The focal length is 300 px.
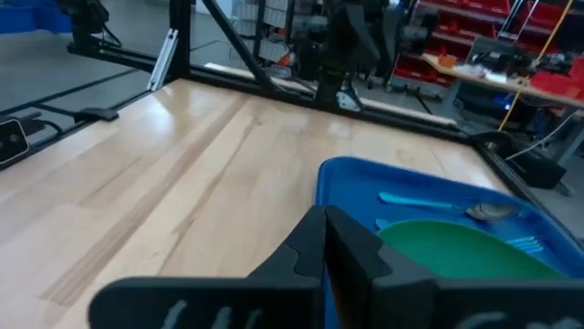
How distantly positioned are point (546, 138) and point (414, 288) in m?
3.939

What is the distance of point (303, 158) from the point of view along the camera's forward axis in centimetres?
49.4

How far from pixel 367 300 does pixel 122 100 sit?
61.5cm

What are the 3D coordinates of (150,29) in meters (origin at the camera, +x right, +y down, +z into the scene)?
(-1.764, -1.687, 3.606)

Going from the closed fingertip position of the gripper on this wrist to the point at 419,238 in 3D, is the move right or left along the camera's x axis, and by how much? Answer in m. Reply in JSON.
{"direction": "right", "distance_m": 0.134}

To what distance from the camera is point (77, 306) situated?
229mm

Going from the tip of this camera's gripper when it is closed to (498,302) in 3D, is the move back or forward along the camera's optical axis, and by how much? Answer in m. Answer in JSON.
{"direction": "back", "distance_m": 0.074}

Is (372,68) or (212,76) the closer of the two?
(372,68)

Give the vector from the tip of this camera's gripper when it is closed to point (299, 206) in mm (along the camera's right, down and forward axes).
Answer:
(-2, 33, 277)

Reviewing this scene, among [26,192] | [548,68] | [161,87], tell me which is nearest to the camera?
[26,192]

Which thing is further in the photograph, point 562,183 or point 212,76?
point 562,183

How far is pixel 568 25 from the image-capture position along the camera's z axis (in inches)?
121.05

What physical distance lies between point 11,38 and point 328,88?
4.265 meters

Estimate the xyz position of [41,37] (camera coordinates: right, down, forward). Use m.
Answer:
(-2.959, -1.513, 3.434)

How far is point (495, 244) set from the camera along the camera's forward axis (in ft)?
1.111

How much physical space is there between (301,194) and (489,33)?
4.485m

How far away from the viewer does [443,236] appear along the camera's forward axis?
1.126ft

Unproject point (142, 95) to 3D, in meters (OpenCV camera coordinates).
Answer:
(-0.302, -0.143, 0.590)

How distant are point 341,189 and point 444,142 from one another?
38.6 centimetres

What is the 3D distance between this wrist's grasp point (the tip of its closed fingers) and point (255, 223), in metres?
0.246

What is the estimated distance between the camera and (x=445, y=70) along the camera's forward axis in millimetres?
2325

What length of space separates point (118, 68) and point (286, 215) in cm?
355.0

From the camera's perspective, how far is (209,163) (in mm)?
431

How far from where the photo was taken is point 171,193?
0.360m

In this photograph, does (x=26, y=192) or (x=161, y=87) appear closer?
(x=26, y=192)

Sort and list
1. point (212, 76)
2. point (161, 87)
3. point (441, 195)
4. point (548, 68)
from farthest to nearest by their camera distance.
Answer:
point (548, 68) → point (212, 76) → point (161, 87) → point (441, 195)

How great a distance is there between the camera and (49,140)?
0.402 meters
